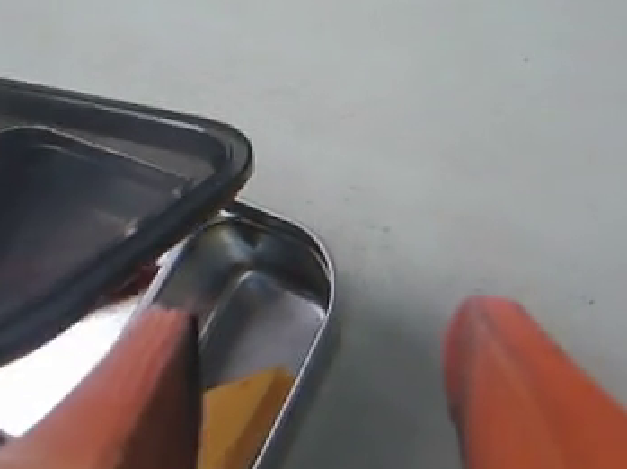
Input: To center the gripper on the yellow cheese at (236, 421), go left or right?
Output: left
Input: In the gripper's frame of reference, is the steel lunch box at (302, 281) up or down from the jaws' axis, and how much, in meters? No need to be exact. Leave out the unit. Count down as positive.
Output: 0.15
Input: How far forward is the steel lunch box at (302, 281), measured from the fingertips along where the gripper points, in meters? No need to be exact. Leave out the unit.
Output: 0.28
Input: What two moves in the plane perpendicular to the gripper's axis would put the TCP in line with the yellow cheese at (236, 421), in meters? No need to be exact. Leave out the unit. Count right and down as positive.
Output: [-0.04, 0.18]
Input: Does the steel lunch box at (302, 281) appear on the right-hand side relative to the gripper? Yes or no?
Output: no
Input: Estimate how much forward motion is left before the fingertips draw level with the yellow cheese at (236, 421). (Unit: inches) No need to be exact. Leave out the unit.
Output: 9
